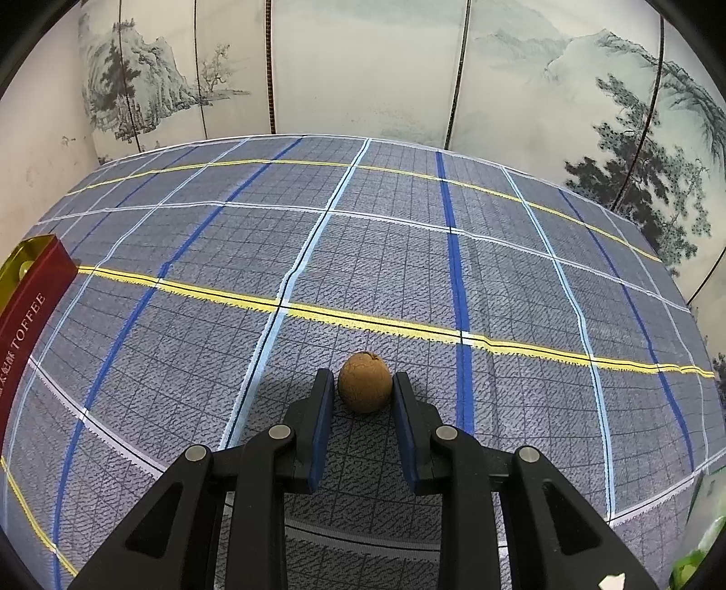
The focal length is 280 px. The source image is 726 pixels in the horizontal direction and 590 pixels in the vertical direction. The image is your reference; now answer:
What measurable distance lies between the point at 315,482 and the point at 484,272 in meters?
0.173

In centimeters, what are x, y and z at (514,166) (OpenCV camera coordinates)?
(39.9, -36.7, 57.5)

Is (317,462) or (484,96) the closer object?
(317,462)

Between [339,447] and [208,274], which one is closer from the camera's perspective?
[339,447]

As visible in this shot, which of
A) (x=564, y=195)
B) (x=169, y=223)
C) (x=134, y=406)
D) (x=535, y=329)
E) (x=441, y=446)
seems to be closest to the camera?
(x=441, y=446)

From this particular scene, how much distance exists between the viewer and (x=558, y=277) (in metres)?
0.189

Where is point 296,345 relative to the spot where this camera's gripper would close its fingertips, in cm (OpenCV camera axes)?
(-3.5, -1.7, 1.1)

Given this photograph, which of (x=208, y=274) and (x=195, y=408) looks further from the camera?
(x=208, y=274)

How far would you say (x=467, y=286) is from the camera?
174mm

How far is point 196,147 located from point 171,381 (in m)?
0.464

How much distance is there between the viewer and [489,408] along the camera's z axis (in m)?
0.121

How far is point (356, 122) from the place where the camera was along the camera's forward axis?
626 mm

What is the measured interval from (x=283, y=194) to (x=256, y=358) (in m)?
0.175

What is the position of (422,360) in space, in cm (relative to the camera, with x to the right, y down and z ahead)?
(3.1, 2.6, 13.8)

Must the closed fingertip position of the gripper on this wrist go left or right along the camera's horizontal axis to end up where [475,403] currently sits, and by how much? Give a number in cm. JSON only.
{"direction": "right", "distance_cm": 5.5}

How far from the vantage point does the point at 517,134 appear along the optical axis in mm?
510

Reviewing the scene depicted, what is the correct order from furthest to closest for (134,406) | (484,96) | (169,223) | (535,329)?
(484,96) > (169,223) > (535,329) > (134,406)

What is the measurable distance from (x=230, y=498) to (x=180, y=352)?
0.274ft

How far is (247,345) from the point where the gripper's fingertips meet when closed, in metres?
0.064

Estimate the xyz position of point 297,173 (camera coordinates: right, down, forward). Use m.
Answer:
(-0.069, -0.149, 0.276)

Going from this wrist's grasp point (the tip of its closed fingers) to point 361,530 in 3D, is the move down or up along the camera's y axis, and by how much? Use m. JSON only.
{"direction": "down", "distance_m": 0.053}

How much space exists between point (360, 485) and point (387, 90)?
76.4cm

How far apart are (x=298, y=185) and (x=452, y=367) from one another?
0.728 ft

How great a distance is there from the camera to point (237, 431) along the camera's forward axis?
0.359ft

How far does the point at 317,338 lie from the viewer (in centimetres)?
14.4

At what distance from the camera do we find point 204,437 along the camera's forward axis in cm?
10.5

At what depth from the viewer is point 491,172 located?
326 mm
